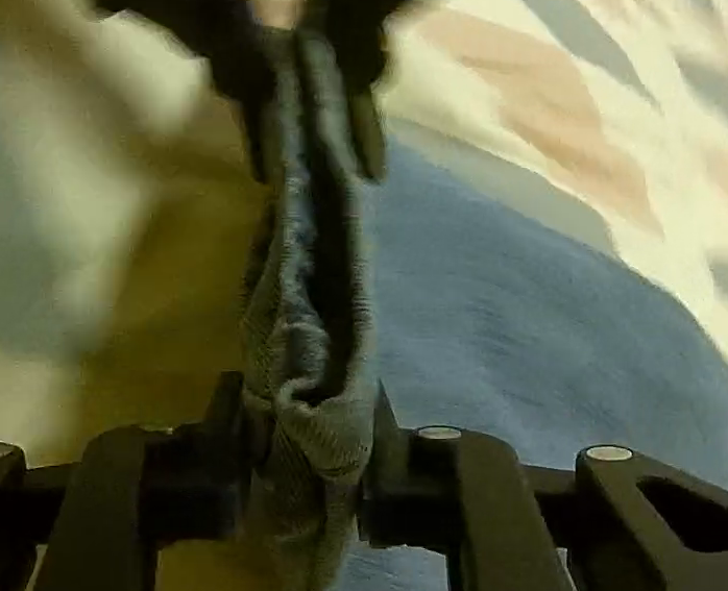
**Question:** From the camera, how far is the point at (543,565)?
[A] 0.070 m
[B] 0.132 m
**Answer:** A

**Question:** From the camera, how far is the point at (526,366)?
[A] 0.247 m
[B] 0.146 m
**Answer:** A

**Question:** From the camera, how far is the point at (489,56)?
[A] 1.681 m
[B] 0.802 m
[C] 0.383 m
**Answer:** C

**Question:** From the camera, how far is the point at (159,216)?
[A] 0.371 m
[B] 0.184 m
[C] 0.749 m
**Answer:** B

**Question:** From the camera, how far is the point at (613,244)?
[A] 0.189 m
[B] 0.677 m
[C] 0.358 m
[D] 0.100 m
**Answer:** C

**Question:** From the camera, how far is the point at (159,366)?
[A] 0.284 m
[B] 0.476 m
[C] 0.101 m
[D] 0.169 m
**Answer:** D

